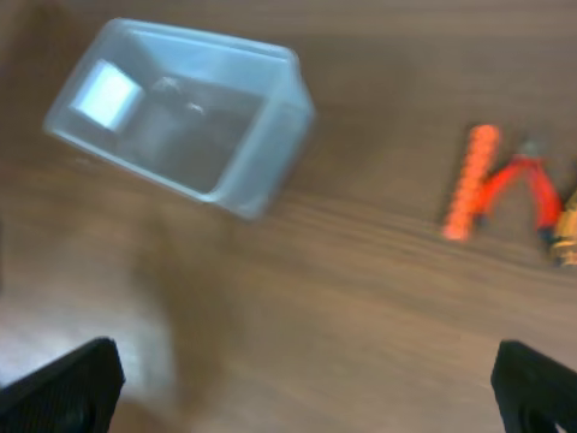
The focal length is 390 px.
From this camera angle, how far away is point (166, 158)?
578 mm

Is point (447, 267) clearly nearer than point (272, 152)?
Yes

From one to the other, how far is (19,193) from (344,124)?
578 mm

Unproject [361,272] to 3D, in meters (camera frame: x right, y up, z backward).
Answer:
(0.077, -0.059, -0.408)

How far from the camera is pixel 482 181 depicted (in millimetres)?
389

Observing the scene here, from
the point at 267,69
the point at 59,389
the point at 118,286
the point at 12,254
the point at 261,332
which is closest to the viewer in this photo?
the point at 59,389

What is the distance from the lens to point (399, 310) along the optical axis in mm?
380

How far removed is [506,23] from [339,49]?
203 mm

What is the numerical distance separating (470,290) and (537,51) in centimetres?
27.7

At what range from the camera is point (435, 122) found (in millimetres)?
433

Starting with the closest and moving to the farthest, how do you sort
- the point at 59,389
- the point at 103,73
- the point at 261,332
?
the point at 59,389 < the point at 261,332 < the point at 103,73

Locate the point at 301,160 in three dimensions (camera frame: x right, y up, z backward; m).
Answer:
(0.016, 0.069, -0.485)

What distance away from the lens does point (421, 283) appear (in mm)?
381

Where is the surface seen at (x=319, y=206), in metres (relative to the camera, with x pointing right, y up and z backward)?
(0.036, 0.012, -0.454)

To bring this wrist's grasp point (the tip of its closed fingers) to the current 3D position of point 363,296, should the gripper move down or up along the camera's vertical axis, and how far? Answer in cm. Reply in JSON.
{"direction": "down", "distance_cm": 4.7}

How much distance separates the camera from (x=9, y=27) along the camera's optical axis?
2.934 ft

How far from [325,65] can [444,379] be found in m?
0.404

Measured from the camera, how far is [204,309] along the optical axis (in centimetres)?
46.6

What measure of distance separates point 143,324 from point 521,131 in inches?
19.14

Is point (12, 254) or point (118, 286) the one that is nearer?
point (118, 286)

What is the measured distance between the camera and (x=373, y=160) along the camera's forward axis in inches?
17.57

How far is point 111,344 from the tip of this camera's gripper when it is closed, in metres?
0.046

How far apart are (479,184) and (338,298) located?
0.606 ft

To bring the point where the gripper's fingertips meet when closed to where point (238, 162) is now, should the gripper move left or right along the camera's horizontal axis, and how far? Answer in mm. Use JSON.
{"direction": "left", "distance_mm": 54}

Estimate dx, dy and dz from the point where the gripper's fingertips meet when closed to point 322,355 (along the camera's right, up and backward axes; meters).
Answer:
(0.032, -0.106, -0.299)

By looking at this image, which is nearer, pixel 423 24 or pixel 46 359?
pixel 423 24

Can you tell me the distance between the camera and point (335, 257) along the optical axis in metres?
0.424
